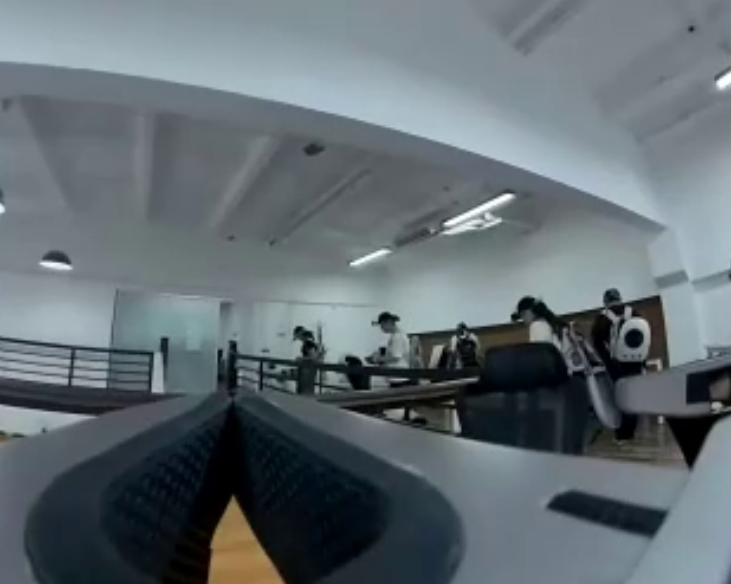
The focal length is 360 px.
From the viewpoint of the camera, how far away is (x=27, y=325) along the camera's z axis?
3.988 metres

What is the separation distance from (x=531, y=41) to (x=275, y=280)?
5.143 meters

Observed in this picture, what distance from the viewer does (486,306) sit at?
589.1 centimetres

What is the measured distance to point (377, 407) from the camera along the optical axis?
1.421 meters

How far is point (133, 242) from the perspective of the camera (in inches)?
196.63

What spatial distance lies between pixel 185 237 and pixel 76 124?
2914 mm

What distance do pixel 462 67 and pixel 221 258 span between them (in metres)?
4.938

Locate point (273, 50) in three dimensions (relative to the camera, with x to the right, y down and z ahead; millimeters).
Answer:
(-339, -1055, 1321)

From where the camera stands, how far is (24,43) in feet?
2.268

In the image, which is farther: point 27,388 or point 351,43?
point 351,43

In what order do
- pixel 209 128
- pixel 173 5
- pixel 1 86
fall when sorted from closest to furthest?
1. pixel 1 86
2. pixel 173 5
3. pixel 209 128

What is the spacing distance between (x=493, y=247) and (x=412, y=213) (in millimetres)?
1373

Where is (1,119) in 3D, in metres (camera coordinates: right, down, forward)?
(-3.705, -1.753, 2.149)

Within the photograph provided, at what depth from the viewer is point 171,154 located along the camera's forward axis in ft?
12.615

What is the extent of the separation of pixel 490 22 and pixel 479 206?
2.334 meters

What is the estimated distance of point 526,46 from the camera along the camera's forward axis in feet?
9.011

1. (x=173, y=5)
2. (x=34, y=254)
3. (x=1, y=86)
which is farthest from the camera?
(x=34, y=254)

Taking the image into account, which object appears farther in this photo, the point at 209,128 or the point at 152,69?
the point at 209,128

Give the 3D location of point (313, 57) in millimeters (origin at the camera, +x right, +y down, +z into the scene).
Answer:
(-176, -1073, 1445)

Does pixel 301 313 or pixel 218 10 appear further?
pixel 301 313

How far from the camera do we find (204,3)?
3.857 feet

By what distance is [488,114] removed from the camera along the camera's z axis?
2.154m

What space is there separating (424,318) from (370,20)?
209.12 inches
